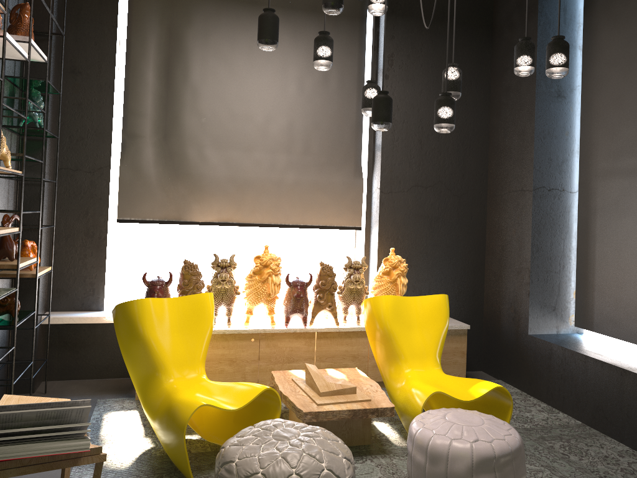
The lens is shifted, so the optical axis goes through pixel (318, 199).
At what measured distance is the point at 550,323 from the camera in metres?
4.67

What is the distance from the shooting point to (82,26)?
4567 mm

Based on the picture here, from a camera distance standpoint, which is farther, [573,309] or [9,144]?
[573,309]

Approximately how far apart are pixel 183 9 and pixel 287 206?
6.36ft

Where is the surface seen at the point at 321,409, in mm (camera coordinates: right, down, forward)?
(20, 1226, 3203)

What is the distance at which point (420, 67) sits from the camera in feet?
16.8

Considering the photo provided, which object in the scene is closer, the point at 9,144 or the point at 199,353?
the point at 199,353

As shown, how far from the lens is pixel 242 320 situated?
456cm

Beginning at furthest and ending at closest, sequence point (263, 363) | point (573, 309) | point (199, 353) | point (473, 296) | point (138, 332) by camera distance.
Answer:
point (473, 296) > point (573, 309) > point (263, 363) > point (199, 353) > point (138, 332)

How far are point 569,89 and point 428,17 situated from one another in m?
1.43

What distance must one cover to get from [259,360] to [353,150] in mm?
2089

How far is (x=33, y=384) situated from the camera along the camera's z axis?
417 centimetres

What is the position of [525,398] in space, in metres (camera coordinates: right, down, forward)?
(1.69, 1.62, 4.47)

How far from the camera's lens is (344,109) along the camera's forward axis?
16.9 feet

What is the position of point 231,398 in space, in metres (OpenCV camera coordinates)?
(-0.50, 1.14, 3.15)

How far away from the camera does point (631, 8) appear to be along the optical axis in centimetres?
425

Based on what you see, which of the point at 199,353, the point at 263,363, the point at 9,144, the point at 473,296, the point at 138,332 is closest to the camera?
the point at 138,332

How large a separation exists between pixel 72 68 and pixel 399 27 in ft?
9.44

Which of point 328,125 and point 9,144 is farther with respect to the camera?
point 328,125

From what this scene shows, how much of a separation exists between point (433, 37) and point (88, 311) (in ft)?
12.8

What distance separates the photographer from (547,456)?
339 centimetres

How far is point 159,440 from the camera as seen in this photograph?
10.4 feet

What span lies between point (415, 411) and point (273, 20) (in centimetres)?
243
